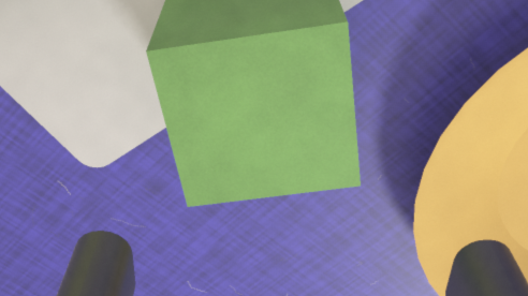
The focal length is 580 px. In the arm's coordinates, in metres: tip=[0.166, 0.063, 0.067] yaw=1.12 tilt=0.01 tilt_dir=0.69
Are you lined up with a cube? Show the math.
Cube: pixel (257, 86)
Going straight down, the gripper lands at: (279, 127)
Offset right in the picture ≈ -0.007 m
Offset up in the picture ≈ 0.013 m
Picture right, in the arm's axes = (cos(yaw), sin(yaw)) = (cos(1.12), sin(1.12)) = (0.436, 0.900)
Picture up, in the arm's axes = (-sin(yaw), cos(yaw)) = (-0.900, 0.436)
Move = offset right × picture right + offset up × picture up = -0.007 × (0.436, 0.900) + 0.013 × (-0.900, 0.436) = (-0.015, -0.001) m
New position = tip + move = (0.166, 0.063) + (-0.015, -0.001) = (0.151, 0.062) m
Distance to move = √((-0.015)² + (-0.001)²) = 0.015 m
Lined up (within 0.02 m)? 0.015 < 0.02, so yes
